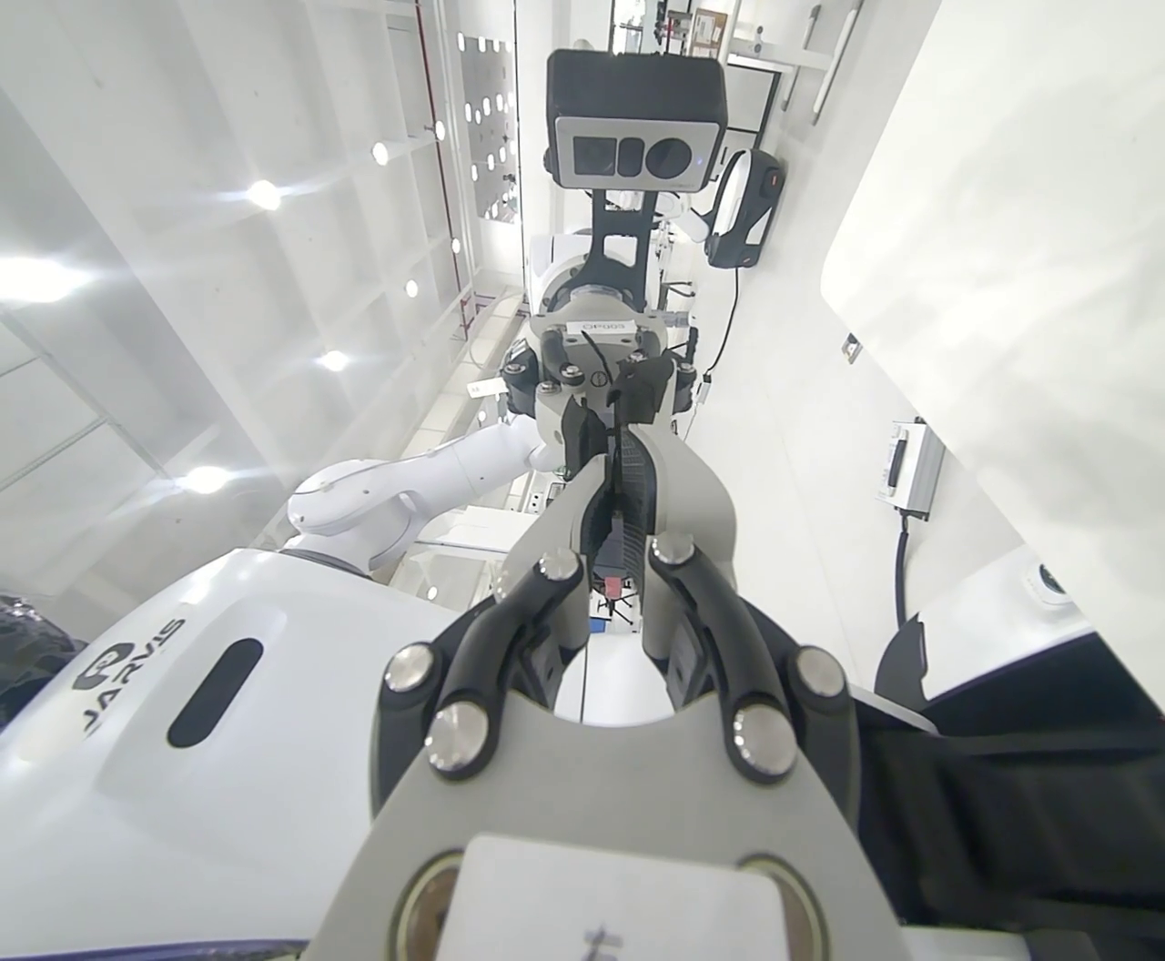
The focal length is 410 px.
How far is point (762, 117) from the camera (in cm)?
278.8
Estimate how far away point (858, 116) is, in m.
1.758
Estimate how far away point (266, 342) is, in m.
4.428
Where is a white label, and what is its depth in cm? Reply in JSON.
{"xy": [523, 899], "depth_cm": 4.5}
